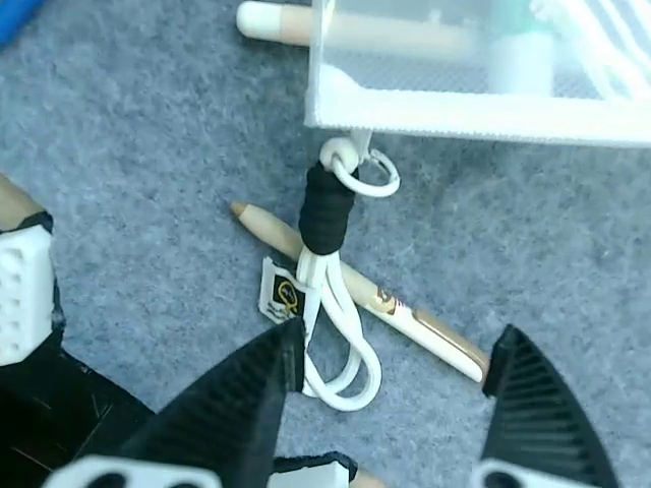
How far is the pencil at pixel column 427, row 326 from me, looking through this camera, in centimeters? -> About 19.0 centimeters.
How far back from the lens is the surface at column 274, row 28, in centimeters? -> About 15.1 centimeters.
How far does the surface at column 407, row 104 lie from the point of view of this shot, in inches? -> About 4.7 inches.
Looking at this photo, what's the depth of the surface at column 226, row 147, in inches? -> About 6.8 inches.
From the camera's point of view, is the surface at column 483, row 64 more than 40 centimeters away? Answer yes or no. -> No.
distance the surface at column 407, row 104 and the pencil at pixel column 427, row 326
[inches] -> About 4.0 inches.
